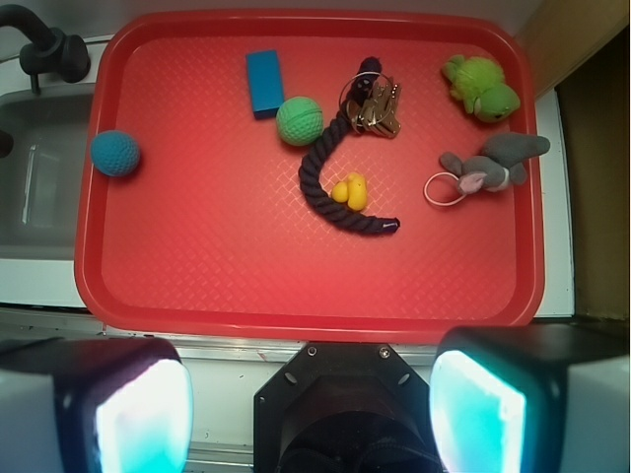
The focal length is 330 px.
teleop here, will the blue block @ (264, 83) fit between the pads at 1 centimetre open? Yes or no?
No.

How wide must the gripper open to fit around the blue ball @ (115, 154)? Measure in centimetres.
4 centimetres.

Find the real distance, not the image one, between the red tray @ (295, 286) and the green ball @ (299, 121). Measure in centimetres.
14 centimetres.

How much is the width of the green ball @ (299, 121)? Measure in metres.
0.04 metres.

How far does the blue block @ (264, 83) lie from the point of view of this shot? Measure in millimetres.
298 millimetres.

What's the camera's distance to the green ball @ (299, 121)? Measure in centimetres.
28 centimetres.

